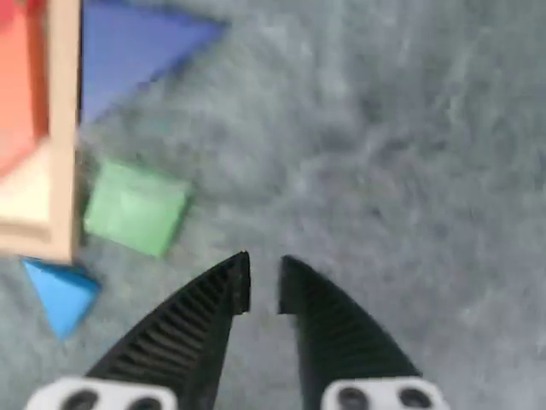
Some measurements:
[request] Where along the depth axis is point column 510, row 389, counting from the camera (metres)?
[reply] 0.206 m
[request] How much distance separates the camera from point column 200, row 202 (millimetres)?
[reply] 167 mm
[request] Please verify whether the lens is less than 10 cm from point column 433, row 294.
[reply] No
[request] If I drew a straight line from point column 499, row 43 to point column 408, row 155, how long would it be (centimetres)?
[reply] 5.1 cm
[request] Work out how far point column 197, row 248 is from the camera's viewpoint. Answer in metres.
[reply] 0.176 m
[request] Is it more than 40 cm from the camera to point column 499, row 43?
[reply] No
